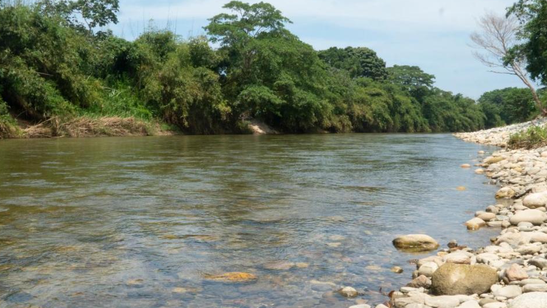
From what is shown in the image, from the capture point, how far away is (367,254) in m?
3.41

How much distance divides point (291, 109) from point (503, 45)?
13.6 meters

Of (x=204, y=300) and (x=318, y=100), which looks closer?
(x=204, y=300)

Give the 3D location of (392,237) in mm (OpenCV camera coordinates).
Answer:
(923, 652, 3882)

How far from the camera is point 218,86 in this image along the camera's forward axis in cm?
2908

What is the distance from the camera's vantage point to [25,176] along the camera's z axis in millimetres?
6706

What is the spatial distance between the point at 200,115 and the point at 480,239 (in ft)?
86.0

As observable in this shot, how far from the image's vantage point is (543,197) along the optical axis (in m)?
4.82

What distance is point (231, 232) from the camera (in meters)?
3.91

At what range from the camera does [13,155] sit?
10.1 metres

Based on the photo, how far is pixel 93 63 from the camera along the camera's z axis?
82.6ft

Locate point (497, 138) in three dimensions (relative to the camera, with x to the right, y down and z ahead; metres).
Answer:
(8.79, -0.61, 19.92)

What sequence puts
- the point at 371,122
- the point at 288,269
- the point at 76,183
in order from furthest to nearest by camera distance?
the point at 371,122 > the point at 76,183 > the point at 288,269

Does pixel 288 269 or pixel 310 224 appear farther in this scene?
pixel 310 224

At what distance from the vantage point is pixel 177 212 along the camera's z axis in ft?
15.0

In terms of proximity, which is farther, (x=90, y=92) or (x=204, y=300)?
(x=90, y=92)

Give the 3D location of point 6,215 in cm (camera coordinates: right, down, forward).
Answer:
(-233, 53, 415)

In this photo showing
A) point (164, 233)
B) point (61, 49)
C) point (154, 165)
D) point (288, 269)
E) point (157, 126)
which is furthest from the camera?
point (157, 126)

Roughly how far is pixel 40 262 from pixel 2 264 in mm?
213

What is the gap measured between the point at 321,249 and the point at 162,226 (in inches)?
52.4

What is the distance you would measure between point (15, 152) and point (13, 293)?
31.8ft

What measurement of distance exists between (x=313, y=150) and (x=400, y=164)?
4272 mm

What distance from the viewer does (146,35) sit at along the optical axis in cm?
2898
